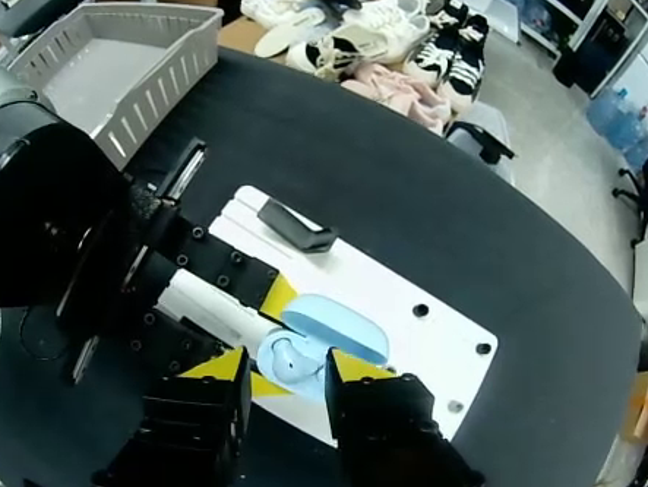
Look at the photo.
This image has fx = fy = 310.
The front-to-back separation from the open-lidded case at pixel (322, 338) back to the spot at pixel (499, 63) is 1.59 meters.
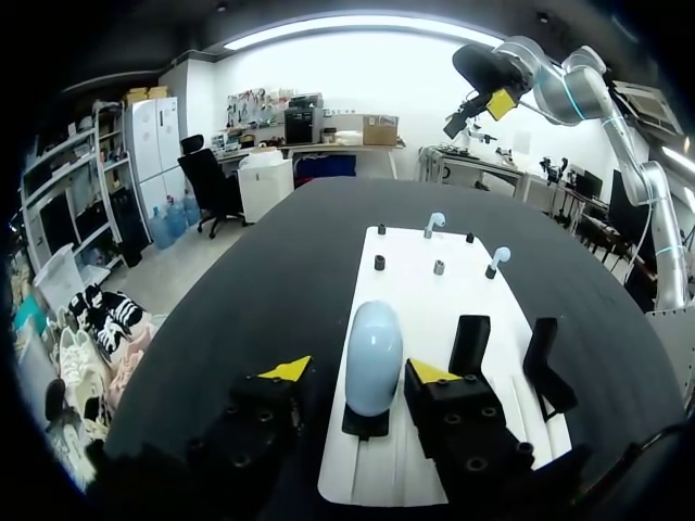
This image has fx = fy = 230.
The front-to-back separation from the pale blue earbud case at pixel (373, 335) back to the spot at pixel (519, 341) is 0.06 meters.
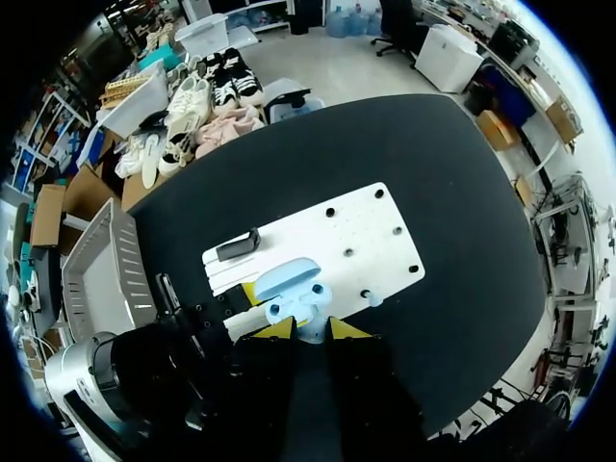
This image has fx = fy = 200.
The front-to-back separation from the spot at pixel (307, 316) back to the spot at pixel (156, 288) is 0.15 meters.
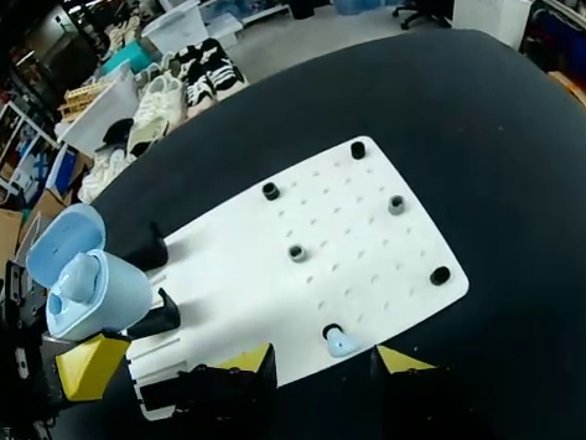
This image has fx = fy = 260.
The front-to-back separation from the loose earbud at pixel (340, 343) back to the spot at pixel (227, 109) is 0.19 meters.
